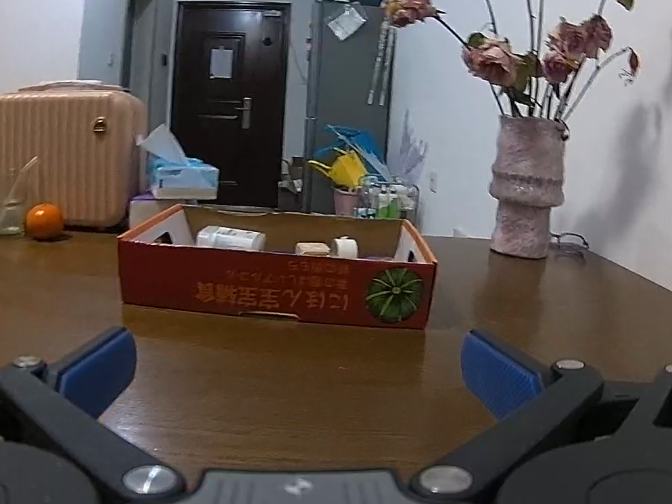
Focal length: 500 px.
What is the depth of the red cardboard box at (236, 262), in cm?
49.7
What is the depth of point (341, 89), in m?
3.239
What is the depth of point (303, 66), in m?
4.837
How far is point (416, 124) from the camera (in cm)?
249.1
